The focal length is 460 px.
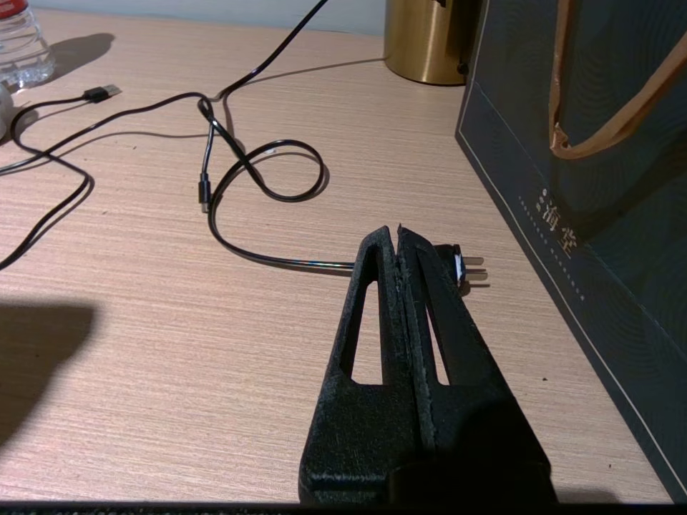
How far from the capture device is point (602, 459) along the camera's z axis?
22.6cm

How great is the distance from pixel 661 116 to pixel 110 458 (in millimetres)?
292

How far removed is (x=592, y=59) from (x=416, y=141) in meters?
0.20

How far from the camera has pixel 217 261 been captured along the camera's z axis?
1.025 feet

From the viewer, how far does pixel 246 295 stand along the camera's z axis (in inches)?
11.55

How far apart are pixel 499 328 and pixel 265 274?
0.499 ft

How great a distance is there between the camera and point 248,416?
23.8cm

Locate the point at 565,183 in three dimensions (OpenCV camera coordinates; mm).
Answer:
(129, -43, 265)

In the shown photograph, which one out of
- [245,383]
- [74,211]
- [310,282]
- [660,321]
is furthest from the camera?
[74,211]

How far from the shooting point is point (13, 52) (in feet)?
1.45

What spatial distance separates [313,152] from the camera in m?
0.39

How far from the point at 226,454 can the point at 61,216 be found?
227 mm

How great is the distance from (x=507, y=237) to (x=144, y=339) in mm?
251

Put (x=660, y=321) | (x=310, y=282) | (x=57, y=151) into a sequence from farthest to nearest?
(x=57, y=151), (x=310, y=282), (x=660, y=321)

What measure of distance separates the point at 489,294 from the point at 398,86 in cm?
27.7

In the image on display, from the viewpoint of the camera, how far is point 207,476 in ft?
0.71

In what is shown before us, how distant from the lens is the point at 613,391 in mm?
246

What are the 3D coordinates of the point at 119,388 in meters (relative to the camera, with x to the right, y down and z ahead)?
(-0.119, 0.069, 0.248)

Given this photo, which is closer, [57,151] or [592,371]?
[592,371]

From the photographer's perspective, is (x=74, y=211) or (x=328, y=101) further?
(x=328, y=101)

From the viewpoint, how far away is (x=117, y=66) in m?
0.50

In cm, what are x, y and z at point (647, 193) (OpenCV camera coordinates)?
(13.7, -2.9, 20.4)
